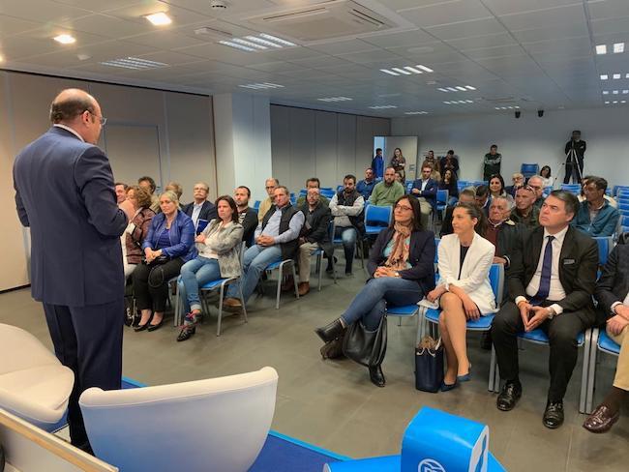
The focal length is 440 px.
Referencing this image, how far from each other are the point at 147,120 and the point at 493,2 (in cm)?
561

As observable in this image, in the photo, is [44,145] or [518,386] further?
[518,386]

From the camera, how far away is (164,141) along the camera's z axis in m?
7.48

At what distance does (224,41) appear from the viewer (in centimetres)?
442

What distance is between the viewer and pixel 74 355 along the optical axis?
82.7 inches

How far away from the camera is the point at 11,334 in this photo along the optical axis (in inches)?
82.4

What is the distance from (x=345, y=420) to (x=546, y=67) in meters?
5.65

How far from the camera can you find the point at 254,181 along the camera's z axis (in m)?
8.85

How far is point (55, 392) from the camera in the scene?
1808 mm

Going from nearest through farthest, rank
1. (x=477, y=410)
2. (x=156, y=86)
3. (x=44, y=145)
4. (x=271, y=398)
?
1. (x=271, y=398)
2. (x=44, y=145)
3. (x=477, y=410)
4. (x=156, y=86)

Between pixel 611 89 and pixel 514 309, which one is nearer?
pixel 514 309

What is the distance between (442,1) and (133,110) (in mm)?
5286

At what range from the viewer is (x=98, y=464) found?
0.96 m

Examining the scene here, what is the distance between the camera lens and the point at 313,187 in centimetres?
551

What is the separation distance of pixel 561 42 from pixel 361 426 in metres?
4.34

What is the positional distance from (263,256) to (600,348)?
3000 millimetres

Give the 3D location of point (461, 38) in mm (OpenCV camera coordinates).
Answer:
(1451, -1958, 4367)

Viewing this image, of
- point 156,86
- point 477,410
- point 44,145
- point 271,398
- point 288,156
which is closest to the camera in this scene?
point 271,398

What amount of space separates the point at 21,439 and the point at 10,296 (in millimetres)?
5130

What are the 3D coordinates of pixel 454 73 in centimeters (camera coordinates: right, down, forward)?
(208, -241, 656)

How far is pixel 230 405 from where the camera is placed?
1299 mm

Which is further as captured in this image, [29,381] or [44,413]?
[29,381]

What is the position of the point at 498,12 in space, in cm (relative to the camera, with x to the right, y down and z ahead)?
(147, -179, 353)
